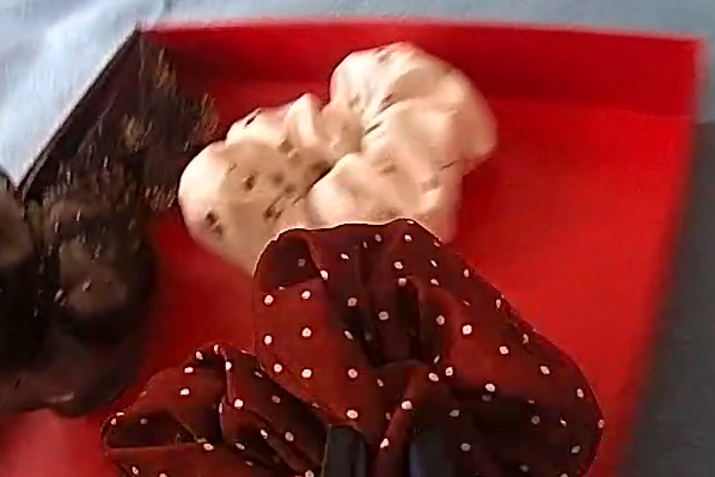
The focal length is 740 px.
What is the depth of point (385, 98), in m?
0.225
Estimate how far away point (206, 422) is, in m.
0.134
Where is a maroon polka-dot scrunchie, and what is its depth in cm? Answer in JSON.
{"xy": [387, 340], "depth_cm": 13.2}
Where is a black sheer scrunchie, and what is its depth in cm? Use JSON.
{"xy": [5, 268], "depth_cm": 19.8}
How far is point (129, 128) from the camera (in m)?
0.255
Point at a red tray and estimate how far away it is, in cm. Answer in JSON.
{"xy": [627, 148], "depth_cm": 22.1}
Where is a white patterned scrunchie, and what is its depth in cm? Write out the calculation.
Location: (352, 148)
Opposite edges: (179, 182), (496, 129)
Apparent span = √((496 − 179)² + (182 − 129)²) = 321 px
Real span ≈ 10.0 cm
Depth = focal length × real span / apparent span = 740 × 10.0 / 321 = 23.1 cm
